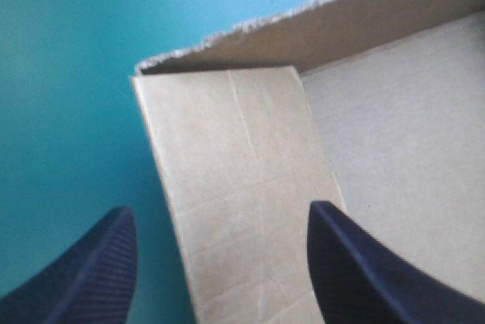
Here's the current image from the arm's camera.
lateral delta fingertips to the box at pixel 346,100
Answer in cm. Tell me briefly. About 7.7 centimetres to the right.
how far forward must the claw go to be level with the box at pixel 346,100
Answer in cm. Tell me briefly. 13.3 centimetres in the pointing direction.
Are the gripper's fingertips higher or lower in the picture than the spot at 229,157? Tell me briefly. In the picture, the gripper's fingertips appear lower than the spot at 229,157.
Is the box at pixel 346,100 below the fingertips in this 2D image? No.
